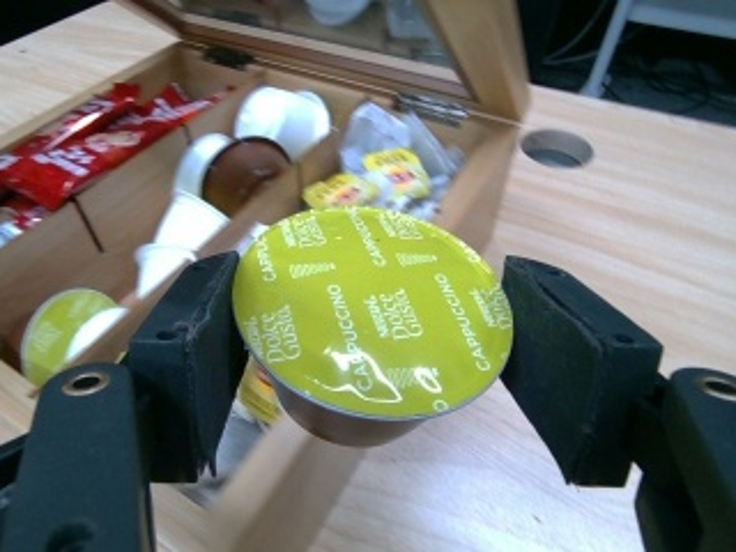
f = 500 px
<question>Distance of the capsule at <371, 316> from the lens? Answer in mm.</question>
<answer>82</answer>
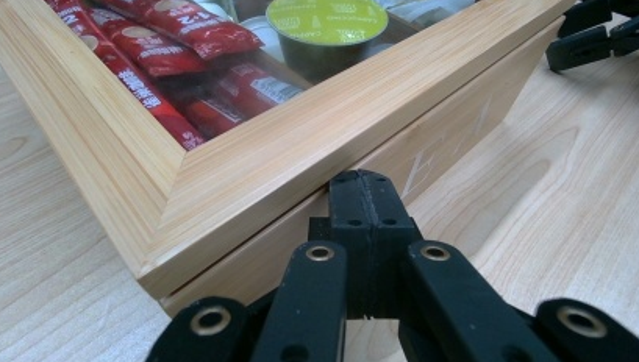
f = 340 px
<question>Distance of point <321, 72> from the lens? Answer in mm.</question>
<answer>137</answer>
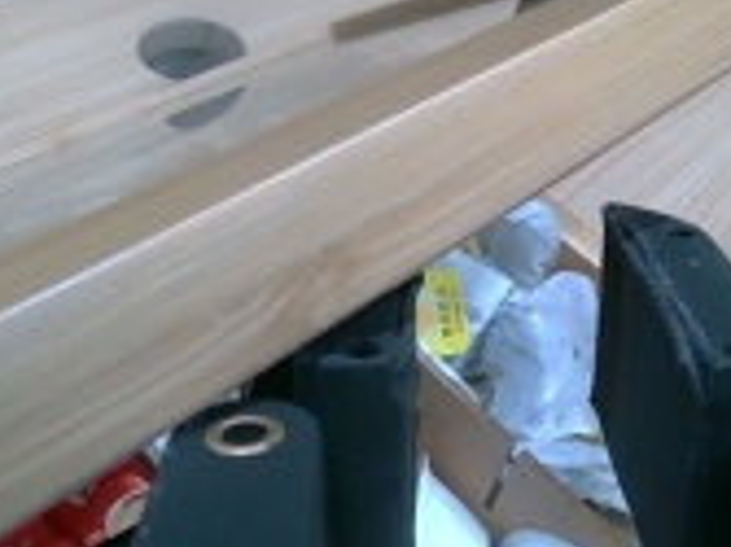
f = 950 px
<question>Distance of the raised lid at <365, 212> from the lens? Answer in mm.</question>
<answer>85</answer>
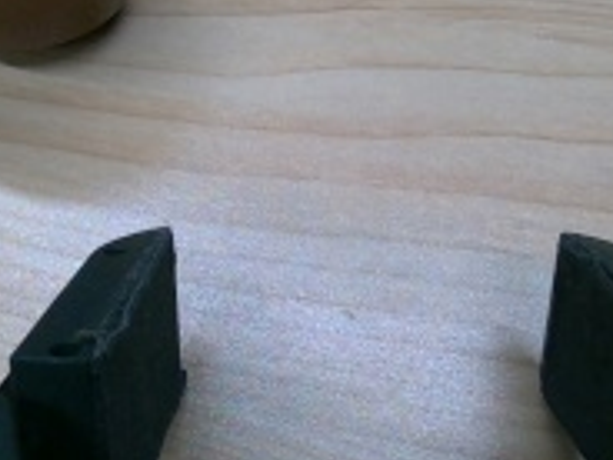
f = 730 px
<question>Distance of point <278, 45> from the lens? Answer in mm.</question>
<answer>142</answer>
